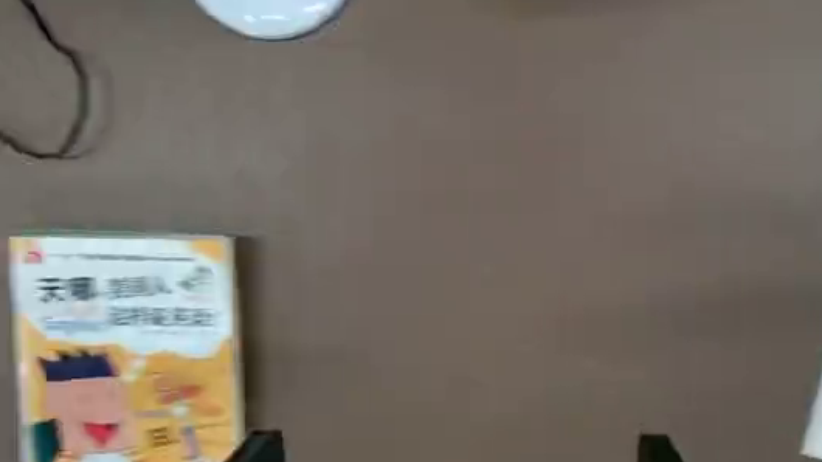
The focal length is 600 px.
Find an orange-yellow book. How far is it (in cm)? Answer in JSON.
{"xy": [126, 317], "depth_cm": 48.2}
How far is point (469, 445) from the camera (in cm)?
51.9
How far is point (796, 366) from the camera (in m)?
0.508
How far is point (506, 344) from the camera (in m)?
0.508
